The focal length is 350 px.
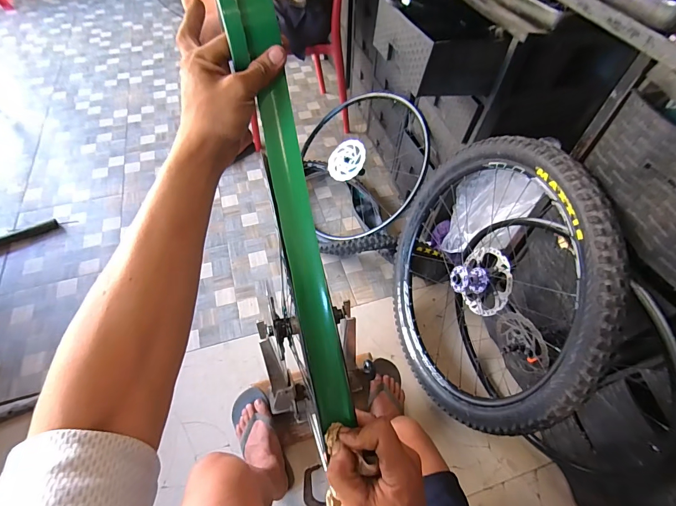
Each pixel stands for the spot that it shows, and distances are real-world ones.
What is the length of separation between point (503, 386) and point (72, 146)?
210.0 centimetres

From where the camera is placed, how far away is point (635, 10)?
545 mm

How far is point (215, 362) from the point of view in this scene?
3.579 feet

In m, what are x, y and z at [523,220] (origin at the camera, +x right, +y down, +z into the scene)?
(0.412, -0.072, 0.775)

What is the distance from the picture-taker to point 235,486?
48.7 cm

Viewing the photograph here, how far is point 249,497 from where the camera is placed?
499 millimetres

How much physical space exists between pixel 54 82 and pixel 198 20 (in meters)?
2.34

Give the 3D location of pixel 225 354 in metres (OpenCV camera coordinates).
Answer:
(-0.356, 0.322, 1.110)

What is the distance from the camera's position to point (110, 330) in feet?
0.77

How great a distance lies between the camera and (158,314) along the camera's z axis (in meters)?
0.26

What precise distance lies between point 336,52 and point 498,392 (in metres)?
1.40

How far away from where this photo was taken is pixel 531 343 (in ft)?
2.59

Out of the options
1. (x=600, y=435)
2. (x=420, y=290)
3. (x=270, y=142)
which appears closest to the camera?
(x=270, y=142)

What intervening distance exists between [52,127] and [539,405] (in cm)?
235.2

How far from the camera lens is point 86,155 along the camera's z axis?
5.466ft

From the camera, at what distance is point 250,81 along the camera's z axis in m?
0.32

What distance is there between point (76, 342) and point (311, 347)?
175 millimetres

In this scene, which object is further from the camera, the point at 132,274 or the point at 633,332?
the point at 633,332

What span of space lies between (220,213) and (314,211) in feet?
1.29

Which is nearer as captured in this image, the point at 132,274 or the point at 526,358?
the point at 132,274

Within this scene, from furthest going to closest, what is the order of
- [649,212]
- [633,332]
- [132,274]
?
[633,332] → [649,212] → [132,274]

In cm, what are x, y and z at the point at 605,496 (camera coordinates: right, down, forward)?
(60.4, 55.0, 78.7)

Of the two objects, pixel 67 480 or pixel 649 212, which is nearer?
pixel 67 480
